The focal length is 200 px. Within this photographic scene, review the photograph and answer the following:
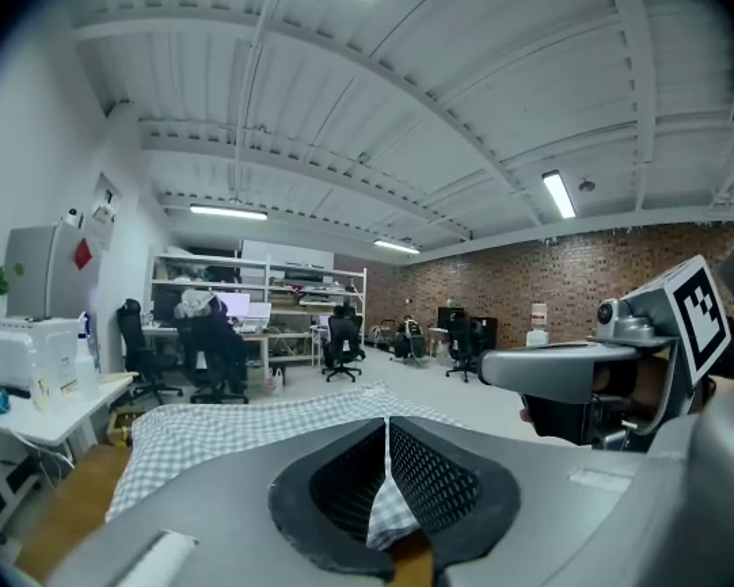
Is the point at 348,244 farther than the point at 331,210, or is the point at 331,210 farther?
the point at 348,244

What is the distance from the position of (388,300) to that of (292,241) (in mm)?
3327

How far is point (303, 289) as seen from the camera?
11.913ft

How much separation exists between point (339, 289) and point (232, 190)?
258.1cm

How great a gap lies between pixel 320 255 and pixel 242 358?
508.0 centimetres

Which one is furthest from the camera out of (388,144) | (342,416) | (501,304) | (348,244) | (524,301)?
(348,244)

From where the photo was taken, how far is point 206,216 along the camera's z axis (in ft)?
10.48

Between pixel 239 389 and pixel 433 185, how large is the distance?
3.35 metres

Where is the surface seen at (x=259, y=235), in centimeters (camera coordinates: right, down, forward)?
(-209.7, -116.5, 374.5)

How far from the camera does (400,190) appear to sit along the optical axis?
2.83m

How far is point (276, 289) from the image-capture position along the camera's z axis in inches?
132.62

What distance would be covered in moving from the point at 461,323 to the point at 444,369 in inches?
44.98

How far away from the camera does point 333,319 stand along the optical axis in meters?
2.87

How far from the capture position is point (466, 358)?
293.7 cm

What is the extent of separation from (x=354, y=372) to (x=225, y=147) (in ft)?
11.90

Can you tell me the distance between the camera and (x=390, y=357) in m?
4.48

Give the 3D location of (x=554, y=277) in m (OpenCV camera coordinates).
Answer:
(3.054, -0.334, 2.615)

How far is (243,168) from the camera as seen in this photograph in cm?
232.1

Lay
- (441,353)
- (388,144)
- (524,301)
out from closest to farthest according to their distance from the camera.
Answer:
(388,144) < (524,301) < (441,353)

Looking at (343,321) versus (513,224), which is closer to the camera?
(343,321)

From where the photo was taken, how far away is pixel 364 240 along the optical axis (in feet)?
14.68

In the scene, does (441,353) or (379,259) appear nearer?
(441,353)

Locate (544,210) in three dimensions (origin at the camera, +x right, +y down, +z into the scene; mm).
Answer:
(2868, -1429, 2579)
